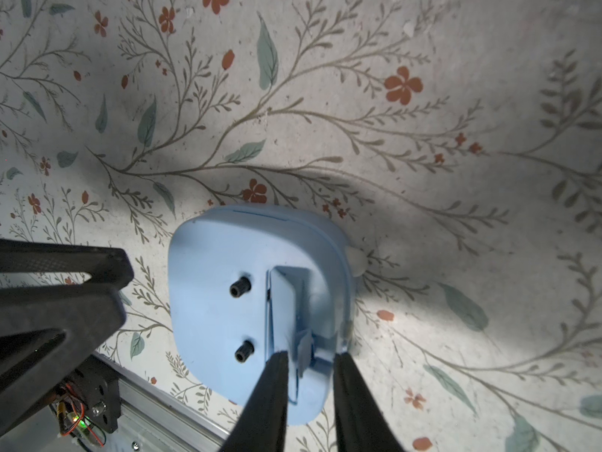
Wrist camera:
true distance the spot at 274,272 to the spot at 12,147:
31.2 cm.
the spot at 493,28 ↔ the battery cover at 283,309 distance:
12.7 cm.
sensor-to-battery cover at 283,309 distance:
10.4 cm.
